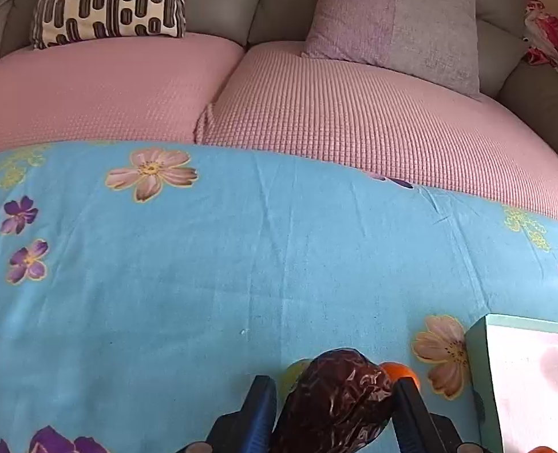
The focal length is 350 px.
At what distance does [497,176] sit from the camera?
0.461 m

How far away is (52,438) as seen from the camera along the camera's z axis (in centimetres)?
15.0

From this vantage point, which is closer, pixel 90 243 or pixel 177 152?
pixel 90 243

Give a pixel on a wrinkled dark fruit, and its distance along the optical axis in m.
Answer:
(329, 425), 0.091 m

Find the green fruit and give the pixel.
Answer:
(293, 376)

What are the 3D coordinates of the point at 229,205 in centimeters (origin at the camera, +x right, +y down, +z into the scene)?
(-4.4, -1.9, 30.6)

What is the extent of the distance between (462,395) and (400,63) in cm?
66.4

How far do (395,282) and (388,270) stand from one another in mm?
13

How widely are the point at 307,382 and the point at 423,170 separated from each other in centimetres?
40.8

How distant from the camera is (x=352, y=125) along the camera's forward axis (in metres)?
0.462

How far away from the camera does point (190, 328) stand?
222 mm

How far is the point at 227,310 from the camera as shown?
23.6cm

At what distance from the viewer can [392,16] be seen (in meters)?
0.626

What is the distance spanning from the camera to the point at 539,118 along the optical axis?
27.49 inches

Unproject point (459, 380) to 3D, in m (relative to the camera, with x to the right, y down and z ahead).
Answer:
(0.133, 0.111, 0.217)

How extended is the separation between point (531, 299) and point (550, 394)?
0.109 metres

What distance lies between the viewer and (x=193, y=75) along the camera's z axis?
56.2 centimetres

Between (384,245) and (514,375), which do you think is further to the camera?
(384,245)

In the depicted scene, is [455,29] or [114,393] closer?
[114,393]
